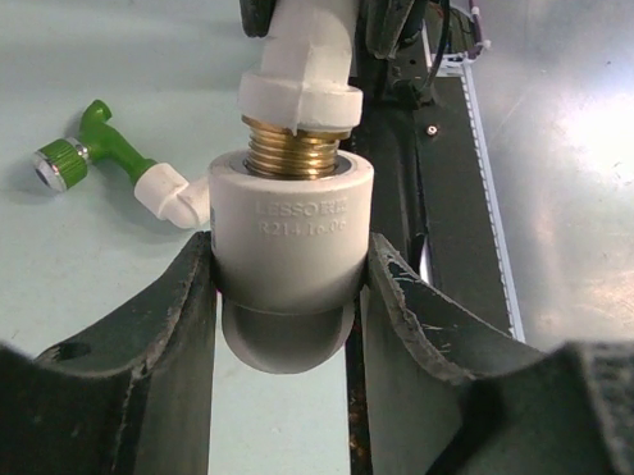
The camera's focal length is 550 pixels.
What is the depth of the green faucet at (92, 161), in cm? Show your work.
Physical size: about 6.8 cm
Opposite edges: (58, 191), (122, 136)
Size in pixels = sqrt((122 - 58)^2 + (191 - 136)^2) = 84 px
Distance from the camera = focal length * physical size / size in pixels = 550 * 6.8 / 84 = 44.5 cm
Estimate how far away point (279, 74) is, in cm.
11.3
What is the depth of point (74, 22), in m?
0.549
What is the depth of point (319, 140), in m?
0.114
